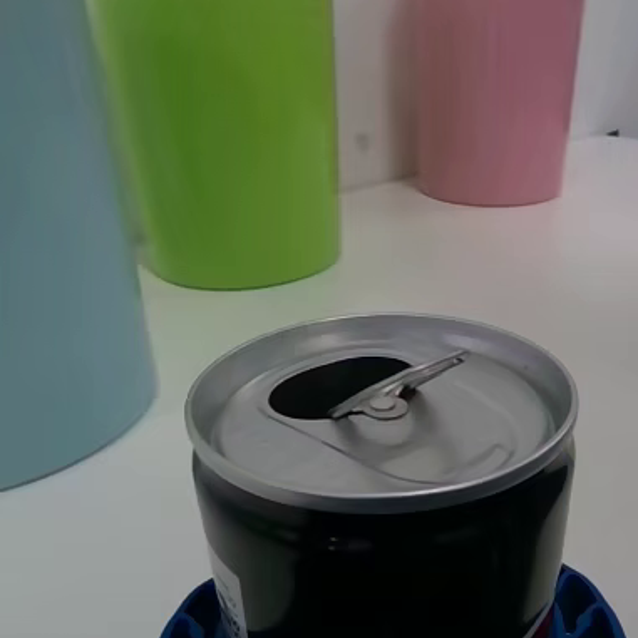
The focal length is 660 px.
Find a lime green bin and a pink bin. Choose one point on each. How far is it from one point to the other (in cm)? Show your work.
Lime green bin: at (221, 69), depth ≈ 39.6 cm
Pink bin: at (498, 47), depth ≈ 57.1 cm
Difference across the image ≈ 21.7 cm
Depth difference = 57.1 - 39.6 = 17.5 cm
Distance = √(difference across the image² + depth difference²) = √(21.7² + 17.5²) = 27.9 cm
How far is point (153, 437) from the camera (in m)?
0.31
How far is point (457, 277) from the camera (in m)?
0.49
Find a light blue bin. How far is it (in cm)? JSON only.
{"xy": [74, 345], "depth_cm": 27.8}
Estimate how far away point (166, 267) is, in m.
0.47
